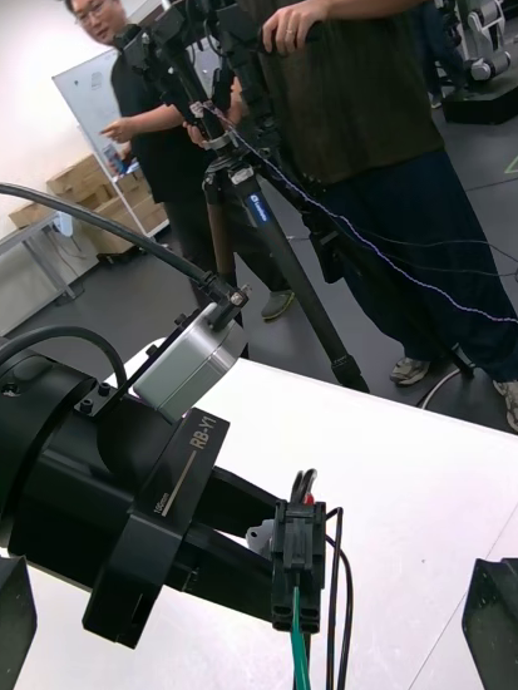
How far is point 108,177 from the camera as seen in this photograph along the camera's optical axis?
14.836ft

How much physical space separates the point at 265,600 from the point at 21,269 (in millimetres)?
5234

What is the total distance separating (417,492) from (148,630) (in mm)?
333

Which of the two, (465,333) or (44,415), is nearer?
(44,415)

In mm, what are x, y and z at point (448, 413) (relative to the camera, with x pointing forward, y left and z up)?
(1631, -623, -225)

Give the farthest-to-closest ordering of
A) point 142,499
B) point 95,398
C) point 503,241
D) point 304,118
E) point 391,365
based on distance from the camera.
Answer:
1. point 503,241
2. point 391,365
3. point 304,118
4. point 95,398
5. point 142,499

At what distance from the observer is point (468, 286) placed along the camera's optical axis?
1301 mm

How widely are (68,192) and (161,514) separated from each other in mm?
5287

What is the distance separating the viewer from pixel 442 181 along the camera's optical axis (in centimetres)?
118.4

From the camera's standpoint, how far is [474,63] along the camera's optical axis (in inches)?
133.26

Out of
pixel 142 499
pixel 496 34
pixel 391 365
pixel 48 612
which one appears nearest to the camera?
pixel 142 499

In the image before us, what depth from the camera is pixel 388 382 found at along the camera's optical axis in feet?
6.284

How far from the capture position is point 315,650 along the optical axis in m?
0.451

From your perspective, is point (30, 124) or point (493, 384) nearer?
point (493, 384)

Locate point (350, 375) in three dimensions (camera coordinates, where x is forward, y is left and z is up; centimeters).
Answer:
(102.2, -18.9, -6.3)

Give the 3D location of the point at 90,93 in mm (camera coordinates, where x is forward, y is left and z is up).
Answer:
(4106, 1430, 2143)

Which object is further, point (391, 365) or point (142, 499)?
point (391, 365)

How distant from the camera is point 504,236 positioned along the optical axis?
2237mm

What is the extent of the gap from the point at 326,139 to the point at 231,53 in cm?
42.6

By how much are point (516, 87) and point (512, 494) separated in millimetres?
3546

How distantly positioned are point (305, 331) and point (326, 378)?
0.427 metres

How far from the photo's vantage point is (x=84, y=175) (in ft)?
16.004

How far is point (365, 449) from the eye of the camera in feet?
2.027
